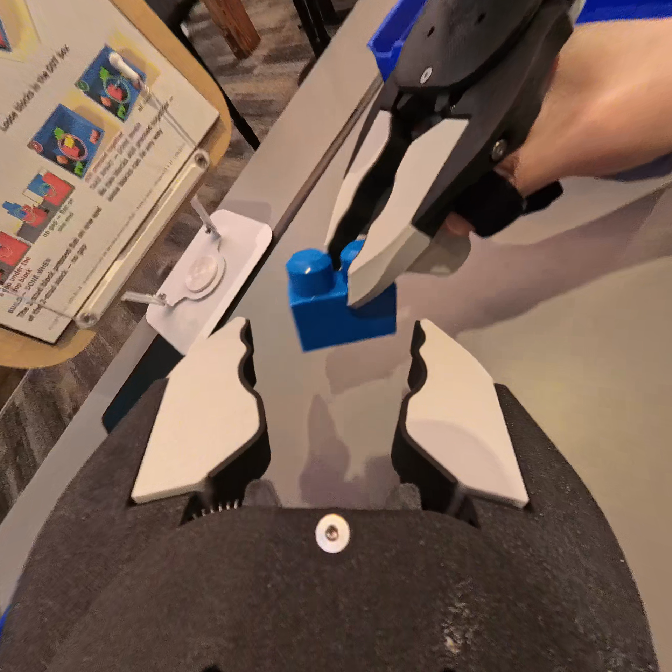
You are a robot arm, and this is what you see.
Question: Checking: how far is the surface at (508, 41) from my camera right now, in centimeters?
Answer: ~9.2 centimeters

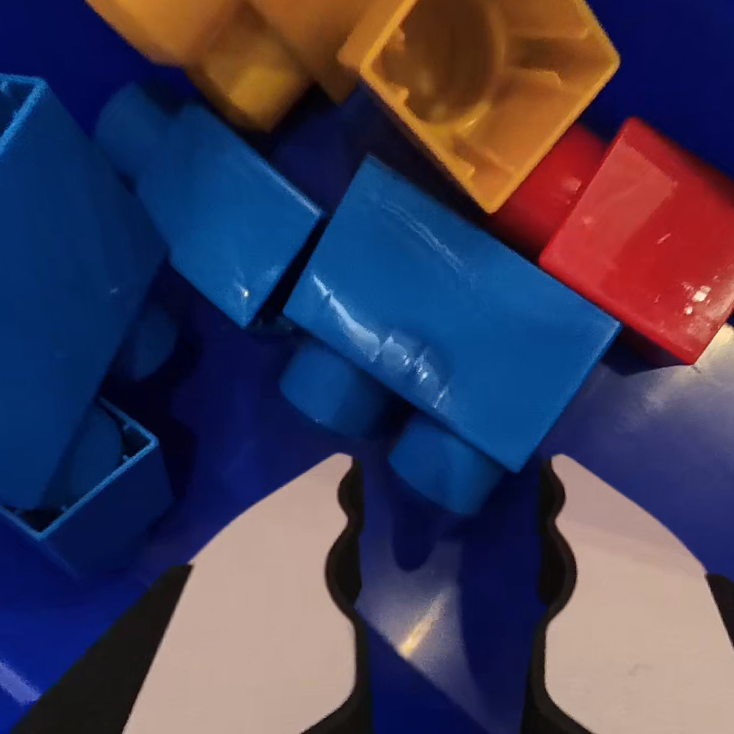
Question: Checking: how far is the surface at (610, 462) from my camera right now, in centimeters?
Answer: ~14.6 centimeters

